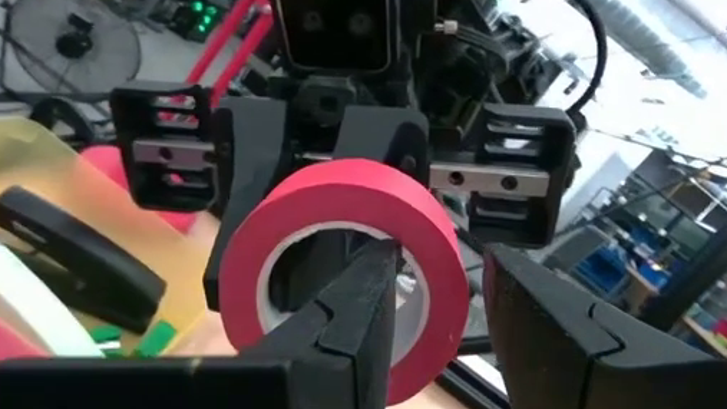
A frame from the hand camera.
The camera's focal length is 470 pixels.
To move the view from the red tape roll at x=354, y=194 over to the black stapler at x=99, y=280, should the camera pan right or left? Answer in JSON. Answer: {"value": "left"}
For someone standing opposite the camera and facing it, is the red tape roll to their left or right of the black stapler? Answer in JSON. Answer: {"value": "left"}
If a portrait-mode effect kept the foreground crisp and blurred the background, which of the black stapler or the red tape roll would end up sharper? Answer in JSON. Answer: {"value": "the red tape roll"}
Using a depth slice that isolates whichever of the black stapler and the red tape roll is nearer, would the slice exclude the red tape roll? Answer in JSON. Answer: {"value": "no"}
